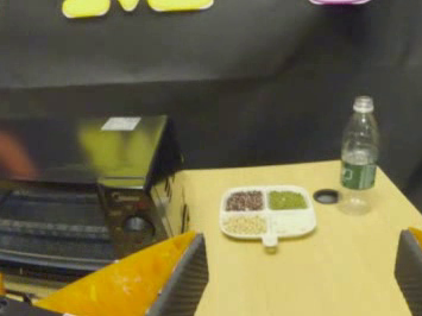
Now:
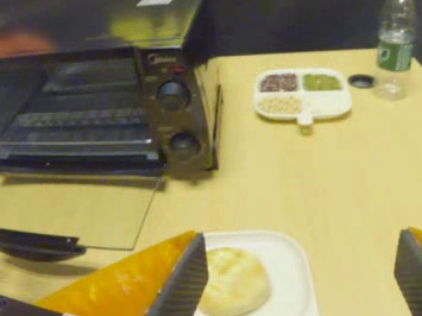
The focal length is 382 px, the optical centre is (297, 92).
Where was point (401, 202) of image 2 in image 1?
[366, 315]
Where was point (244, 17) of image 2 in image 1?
[209, 131]
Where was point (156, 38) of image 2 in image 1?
[120, 174]
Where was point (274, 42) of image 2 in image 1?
[239, 155]
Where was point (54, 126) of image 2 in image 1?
[25, 236]
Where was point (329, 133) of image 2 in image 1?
[294, 251]
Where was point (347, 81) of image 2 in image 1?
[312, 197]
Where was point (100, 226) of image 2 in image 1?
out of view
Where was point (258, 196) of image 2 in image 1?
out of view
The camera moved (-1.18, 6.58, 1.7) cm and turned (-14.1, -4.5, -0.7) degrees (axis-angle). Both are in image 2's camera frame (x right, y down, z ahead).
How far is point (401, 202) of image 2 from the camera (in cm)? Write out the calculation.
Same point in image 1: (366, 315)
Lens distortion: too large to triangulate
Depth by eye ≈ 41.5 cm
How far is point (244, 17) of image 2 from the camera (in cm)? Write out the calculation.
Same point in image 1: (209, 131)
Lens distortion: too large to triangulate
Depth by eye ≈ 84.1 cm
